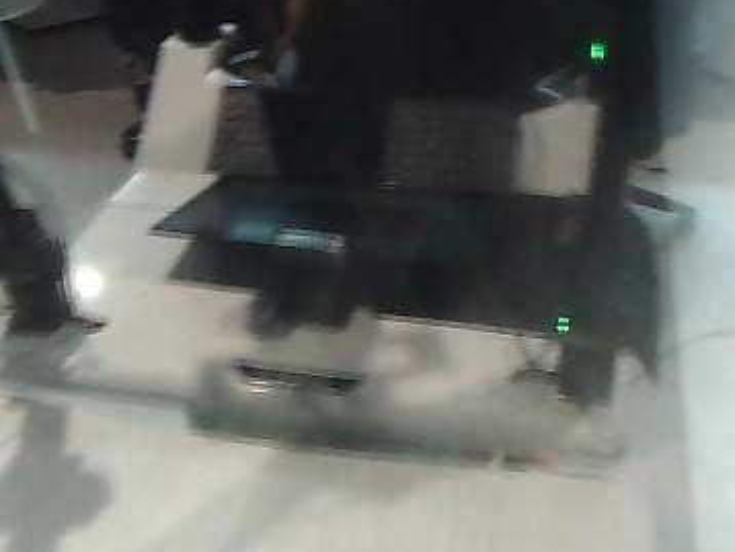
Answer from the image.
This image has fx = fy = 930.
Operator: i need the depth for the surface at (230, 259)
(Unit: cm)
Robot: 117.5 cm
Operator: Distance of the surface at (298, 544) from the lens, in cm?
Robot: 85.2 cm
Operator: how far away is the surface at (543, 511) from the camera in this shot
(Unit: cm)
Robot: 87.8 cm
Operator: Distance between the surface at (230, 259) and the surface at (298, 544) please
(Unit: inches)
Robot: 16.9 in
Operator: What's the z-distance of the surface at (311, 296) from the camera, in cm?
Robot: 107.8 cm
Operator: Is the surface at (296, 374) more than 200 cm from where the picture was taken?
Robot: No
